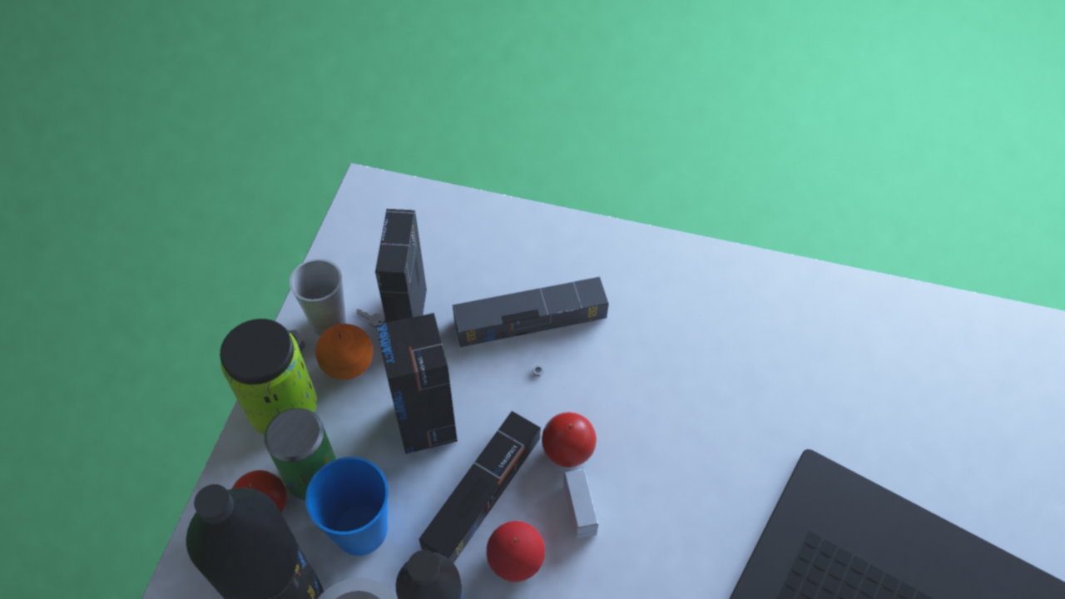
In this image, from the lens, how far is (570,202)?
2.441 meters

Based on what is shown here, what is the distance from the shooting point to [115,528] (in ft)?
6.423

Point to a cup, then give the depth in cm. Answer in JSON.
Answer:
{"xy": [350, 504], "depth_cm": 113.8}

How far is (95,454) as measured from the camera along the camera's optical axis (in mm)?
2047

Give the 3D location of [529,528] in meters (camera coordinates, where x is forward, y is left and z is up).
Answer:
(1.082, 0.003, -0.258)

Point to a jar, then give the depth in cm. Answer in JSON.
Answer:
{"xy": [265, 371], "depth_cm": 108.1}

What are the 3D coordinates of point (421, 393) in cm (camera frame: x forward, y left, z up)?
(107.1, 12.4, -10.4)

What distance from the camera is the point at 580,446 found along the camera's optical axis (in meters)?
1.137

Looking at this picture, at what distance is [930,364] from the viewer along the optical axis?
1.266 meters

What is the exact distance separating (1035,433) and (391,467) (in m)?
0.810

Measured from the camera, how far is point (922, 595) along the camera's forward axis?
1.086m

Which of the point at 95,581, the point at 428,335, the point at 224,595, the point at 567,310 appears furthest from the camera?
the point at 95,581

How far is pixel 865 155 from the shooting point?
2.539 m

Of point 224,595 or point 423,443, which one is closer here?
point 224,595

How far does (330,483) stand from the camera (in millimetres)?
1086

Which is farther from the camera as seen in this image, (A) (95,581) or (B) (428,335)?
(A) (95,581)

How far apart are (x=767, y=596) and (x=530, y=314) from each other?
449 mm

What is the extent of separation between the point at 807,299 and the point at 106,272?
1.717 meters

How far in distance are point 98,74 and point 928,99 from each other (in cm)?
230.6
